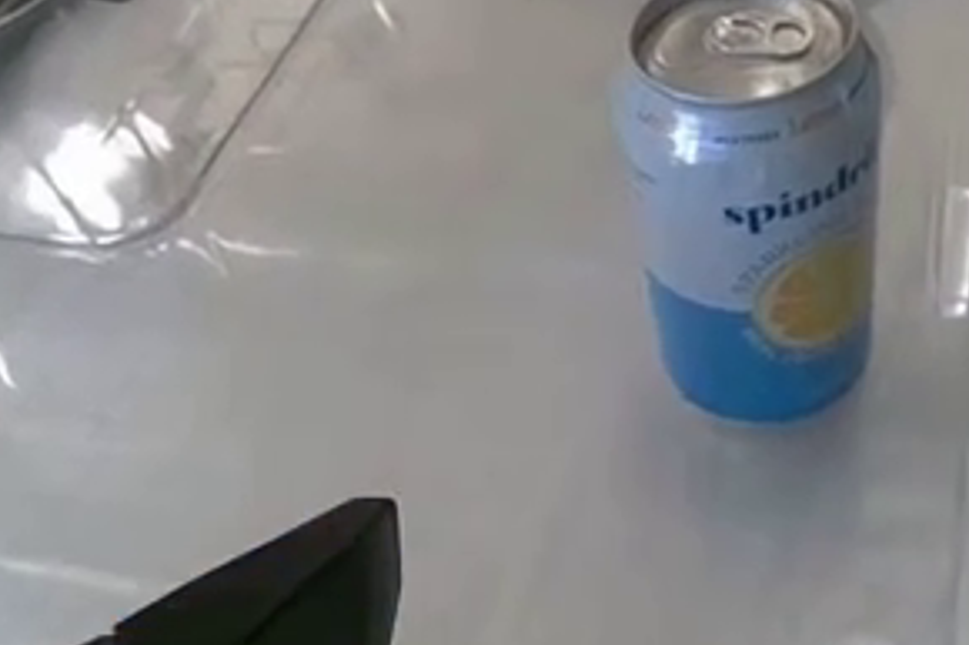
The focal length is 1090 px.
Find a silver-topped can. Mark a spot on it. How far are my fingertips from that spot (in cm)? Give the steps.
Where the fingertips would meet: pixel (726, 553), depth ≈ 11.0 cm
Silver-topped can: pixel (746, 81), depth ≈ 24.5 cm
Ahead = object depth - fingertip depth = 24.5 - 11.0 = 13.5 cm
Right of the fingertips ≈ 1.7 cm
Down from the fingertips ≈ -8.3 cm
Total distance = sqrt(ahead^2 + right^2 + down^2) = sqrt(13.5^2 + 1.7^2 + (-8.3)^2) = 15.9 cm
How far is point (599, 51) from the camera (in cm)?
46.7
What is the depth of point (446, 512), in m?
0.33
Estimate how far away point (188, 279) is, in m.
0.41
